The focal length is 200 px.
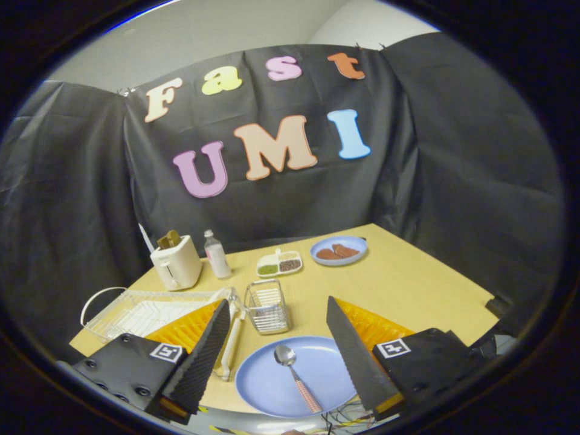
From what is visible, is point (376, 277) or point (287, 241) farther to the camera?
point (287, 241)

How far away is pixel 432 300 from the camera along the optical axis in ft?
1.07

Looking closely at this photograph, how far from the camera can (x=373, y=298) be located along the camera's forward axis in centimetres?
40.5

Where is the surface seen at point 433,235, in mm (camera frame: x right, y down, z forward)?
(788, 104, 871)

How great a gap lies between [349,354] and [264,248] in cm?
75.4

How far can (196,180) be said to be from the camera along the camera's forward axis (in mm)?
936

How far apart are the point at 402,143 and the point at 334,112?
0.40 meters

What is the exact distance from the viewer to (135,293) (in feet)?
1.56

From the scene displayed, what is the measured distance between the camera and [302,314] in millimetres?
409

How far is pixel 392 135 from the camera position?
85.5 centimetres

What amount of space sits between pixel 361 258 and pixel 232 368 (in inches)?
19.88

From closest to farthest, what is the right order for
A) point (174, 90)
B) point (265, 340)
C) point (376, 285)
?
point (265, 340)
point (376, 285)
point (174, 90)

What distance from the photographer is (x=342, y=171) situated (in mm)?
918

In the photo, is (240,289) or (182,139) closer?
(240,289)

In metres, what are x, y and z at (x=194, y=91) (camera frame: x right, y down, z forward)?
(-0.538, -0.855, 0.819)

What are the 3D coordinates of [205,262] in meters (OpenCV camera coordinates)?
(-0.367, 0.224, 0.789)

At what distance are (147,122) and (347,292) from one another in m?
1.41

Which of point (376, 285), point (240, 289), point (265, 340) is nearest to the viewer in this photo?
point (265, 340)

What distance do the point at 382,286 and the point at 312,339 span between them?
24.4 centimetres

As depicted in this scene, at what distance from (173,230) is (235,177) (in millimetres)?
426

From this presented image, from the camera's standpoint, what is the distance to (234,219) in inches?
38.76

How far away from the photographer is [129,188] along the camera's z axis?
91.8 cm
